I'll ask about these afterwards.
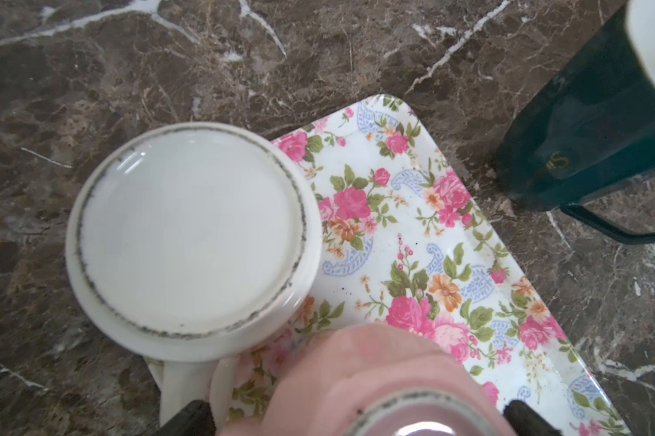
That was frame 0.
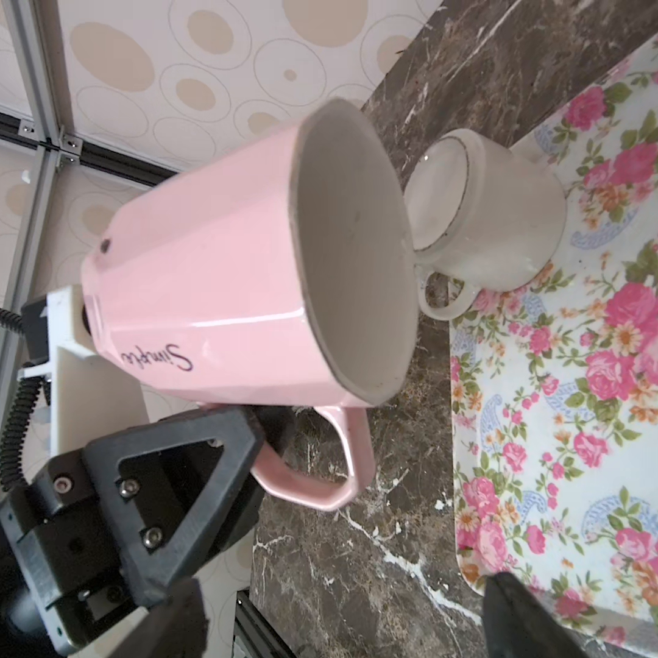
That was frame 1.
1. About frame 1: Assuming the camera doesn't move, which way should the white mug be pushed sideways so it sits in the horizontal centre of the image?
left
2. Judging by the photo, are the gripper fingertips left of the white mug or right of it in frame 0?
right
